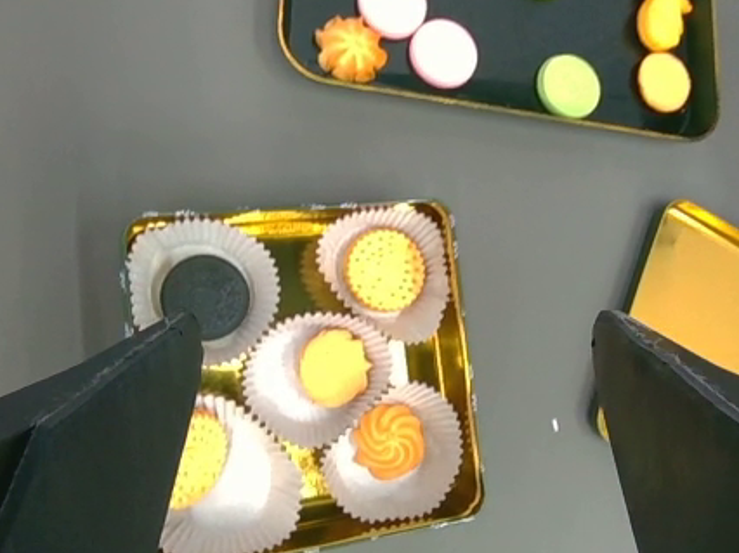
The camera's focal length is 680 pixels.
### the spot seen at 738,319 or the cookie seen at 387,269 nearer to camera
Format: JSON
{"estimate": "cookie"}

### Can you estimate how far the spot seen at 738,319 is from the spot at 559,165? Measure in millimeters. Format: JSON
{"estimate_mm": 175}

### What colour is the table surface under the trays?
Grey

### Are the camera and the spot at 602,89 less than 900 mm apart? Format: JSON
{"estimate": true}

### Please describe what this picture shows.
Two dark gripper fingers reach over a table with cookie-like treats in paper cups on a gold tray and more treats in a dark tray.

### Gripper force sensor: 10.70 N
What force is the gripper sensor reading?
10.70 N

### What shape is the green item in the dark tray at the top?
The green item is round, like a disc.

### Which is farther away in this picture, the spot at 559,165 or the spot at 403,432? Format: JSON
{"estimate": "spot at 559,165"}

